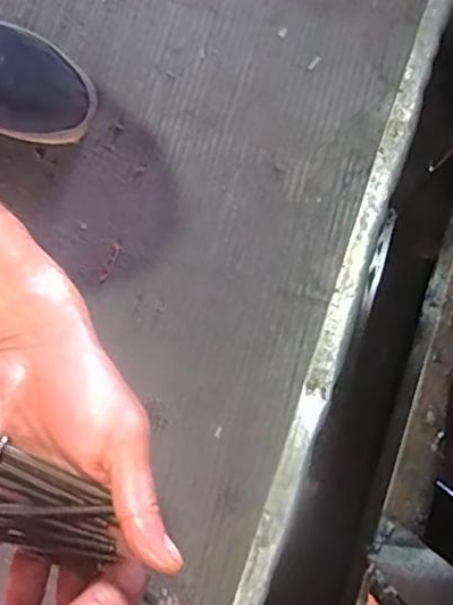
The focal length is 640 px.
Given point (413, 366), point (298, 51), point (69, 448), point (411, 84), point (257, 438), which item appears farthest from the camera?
point (298, 51)

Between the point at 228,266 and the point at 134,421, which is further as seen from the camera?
the point at 228,266

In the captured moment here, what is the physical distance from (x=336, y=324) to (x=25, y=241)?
9.18 inches

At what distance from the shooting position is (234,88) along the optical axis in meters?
0.62

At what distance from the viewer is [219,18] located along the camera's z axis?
632mm

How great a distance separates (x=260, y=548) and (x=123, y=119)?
39.7cm

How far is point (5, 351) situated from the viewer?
322 millimetres

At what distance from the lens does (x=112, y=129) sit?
0.60 meters

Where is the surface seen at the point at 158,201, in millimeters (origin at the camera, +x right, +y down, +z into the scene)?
(-64, -95, 600)

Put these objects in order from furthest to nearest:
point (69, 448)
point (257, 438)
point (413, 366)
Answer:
1. point (257, 438)
2. point (413, 366)
3. point (69, 448)

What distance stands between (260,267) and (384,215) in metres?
0.15

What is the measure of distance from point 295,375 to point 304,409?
0.376 ft

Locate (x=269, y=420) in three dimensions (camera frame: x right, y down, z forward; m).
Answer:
(0.037, 0.102, 0.567)

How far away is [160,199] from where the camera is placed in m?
0.60

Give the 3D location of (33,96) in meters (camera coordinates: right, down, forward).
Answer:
(-0.175, -0.187, 0.568)

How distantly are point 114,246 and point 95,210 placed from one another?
3.8 centimetres

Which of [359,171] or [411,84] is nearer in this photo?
[411,84]

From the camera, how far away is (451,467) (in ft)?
1.34

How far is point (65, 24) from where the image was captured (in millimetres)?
625

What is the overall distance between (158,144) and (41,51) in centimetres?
14.1

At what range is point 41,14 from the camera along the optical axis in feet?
2.05

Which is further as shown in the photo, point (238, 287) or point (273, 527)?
point (238, 287)

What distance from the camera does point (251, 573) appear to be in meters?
0.44
